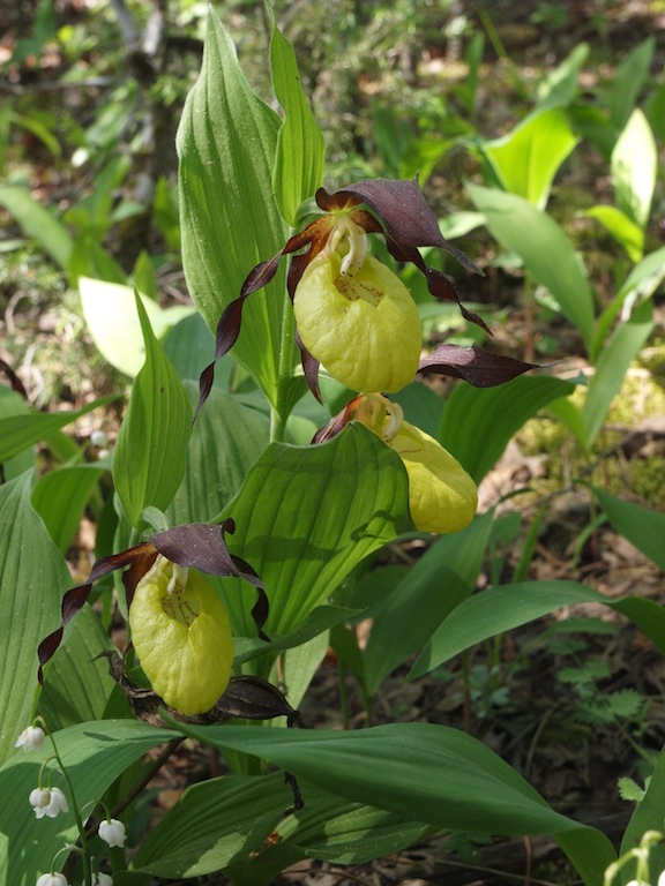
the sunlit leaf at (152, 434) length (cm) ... 5.3
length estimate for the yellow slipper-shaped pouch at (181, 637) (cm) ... 3.5
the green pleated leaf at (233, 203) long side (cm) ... 9.4
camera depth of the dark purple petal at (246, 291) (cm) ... 30.8
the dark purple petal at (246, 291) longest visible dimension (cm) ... 5.4
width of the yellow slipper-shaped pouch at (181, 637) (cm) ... 2.1
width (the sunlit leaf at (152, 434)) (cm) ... 1.6
